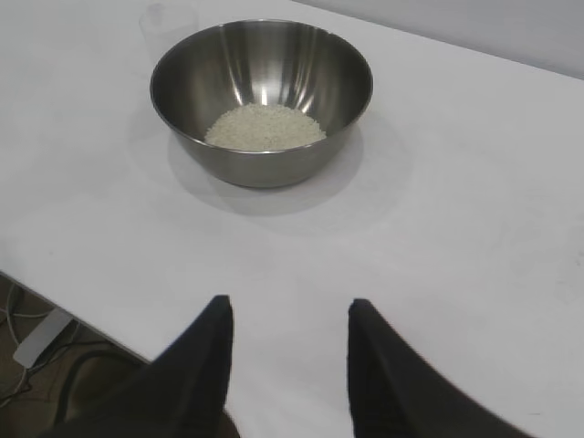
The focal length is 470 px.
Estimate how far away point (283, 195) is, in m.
0.383
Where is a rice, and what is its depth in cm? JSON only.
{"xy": [254, 127], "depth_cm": 42.3}
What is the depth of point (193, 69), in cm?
40.1
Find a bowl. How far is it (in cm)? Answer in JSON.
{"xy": [230, 66], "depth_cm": 42.4}
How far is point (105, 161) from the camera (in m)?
0.401
